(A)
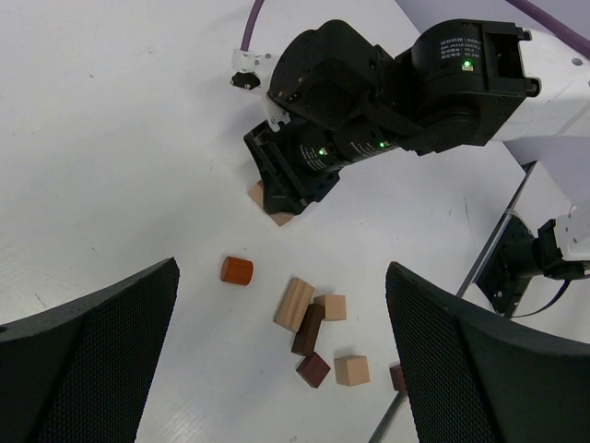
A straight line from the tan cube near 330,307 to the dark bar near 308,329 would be 3.9cm long.
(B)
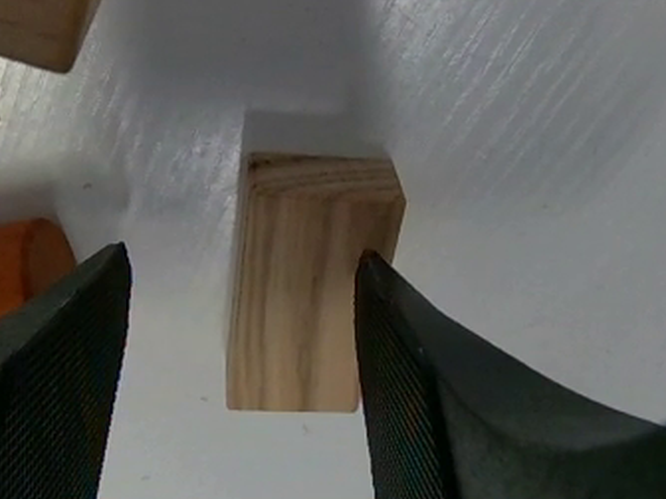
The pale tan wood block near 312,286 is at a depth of 15.8cm.
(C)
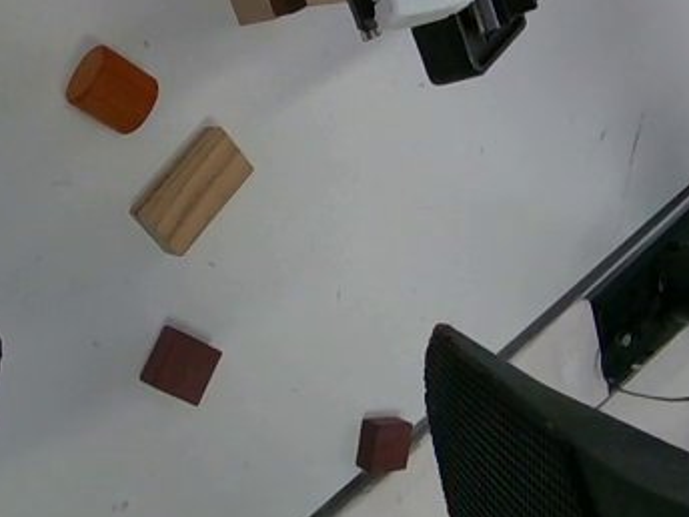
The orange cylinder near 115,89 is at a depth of 32.2cm.
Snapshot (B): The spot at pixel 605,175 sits 16.6cm from the camera.
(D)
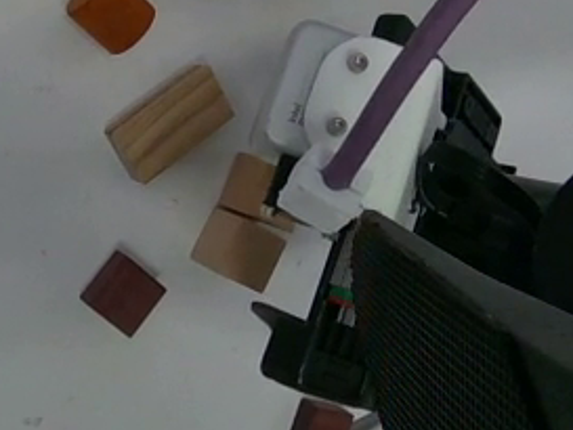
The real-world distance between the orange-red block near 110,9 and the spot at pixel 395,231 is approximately 25.0cm.
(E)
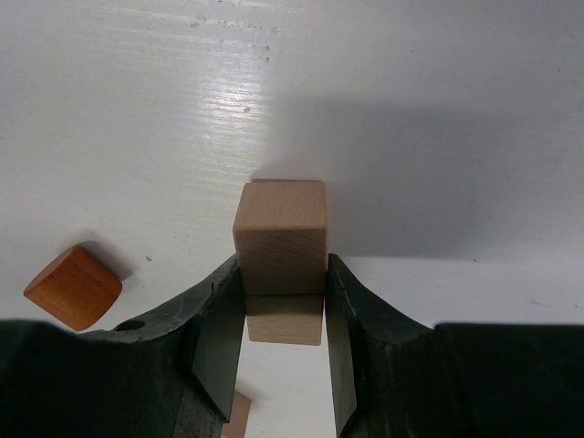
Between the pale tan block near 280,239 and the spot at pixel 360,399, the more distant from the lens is the pale tan block near 280,239.
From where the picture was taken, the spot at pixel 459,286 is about 15.8cm away.
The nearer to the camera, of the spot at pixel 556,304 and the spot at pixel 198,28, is the spot at pixel 198,28.
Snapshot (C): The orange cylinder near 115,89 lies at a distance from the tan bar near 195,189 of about 6.6cm.
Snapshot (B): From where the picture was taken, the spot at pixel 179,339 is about 18.2cm away.
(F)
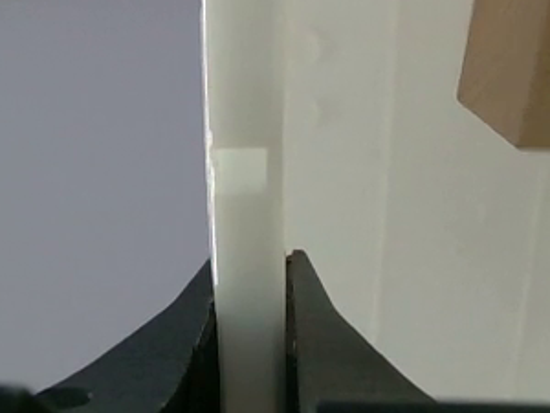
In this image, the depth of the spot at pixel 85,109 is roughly 73.9cm.
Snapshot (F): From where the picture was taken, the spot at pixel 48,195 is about 71.3cm away.
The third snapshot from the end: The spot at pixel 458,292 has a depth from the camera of 10.7cm.
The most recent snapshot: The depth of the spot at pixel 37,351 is 66.7cm.
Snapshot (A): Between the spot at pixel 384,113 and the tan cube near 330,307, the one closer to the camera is the spot at pixel 384,113.
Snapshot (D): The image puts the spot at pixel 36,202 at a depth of 37.3cm.
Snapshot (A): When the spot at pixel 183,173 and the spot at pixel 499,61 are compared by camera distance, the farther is the spot at pixel 183,173.
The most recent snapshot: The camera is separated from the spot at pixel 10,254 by 69.6cm.
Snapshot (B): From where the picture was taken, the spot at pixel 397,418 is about 9.5cm away.
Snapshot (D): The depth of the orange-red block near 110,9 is 34.7cm.
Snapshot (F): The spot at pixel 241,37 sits 9.2cm from the camera.
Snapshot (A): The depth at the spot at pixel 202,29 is 50.1cm.
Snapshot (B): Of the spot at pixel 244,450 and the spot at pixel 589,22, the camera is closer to the spot at pixel 589,22.
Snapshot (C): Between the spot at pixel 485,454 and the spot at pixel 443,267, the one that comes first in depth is the spot at pixel 485,454.
